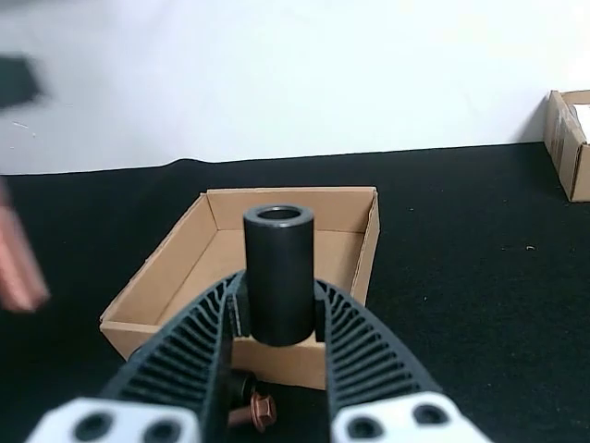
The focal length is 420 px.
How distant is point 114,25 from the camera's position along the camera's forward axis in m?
0.480

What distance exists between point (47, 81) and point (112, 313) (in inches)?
16.24

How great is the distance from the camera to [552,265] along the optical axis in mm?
283

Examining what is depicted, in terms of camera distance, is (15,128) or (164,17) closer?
(164,17)

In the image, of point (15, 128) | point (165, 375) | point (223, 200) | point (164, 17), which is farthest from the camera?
point (15, 128)

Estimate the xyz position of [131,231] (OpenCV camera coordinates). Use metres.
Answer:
(-0.172, 0.011, 0.446)

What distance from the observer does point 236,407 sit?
24.2 centimetres

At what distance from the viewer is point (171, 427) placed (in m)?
0.074

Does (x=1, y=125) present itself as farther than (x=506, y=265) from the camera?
Yes

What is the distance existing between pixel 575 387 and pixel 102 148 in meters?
0.597

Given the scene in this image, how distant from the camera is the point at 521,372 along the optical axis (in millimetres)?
226

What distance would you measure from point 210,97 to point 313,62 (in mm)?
137

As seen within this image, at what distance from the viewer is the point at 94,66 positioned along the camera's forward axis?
0.518m

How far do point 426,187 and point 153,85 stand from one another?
34.7cm

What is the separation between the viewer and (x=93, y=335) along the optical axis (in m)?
0.325

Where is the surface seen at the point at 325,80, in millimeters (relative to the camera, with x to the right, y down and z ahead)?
(33, -151, 448)

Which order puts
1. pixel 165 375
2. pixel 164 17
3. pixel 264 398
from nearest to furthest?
pixel 165 375
pixel 264 398
pixel 164 17

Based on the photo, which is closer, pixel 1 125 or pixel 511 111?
pixel 511 111

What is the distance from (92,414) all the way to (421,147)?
17.32 inches

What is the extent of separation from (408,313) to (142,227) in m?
0.296

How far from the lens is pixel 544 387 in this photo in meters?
0.216

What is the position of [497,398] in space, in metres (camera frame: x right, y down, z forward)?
(0.107, 0.093, 0.218)

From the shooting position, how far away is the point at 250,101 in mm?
489
